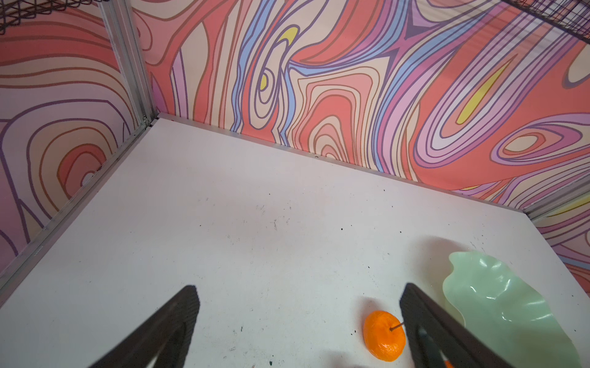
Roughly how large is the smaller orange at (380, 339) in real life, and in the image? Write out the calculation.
Actual size ≈ 6.0 cm
Endpoints: (371, 352), (397, 318)
Size in pixels = √((397 - 371)² + (352 - 318)²) = 43 px
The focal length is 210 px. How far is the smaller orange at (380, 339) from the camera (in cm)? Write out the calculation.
Distance from the camera = focal length × actual size / size in pixels = 210 × 6.0 / 43 = 29.3 cm
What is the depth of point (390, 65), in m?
0.434
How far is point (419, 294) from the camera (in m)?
0.083
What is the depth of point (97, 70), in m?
0.375
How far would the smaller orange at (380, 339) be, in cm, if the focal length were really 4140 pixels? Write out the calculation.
Distance from the camera = focal length × actual size / size in pixels = 4140 × 6.0 / 43 = 577.7 cm
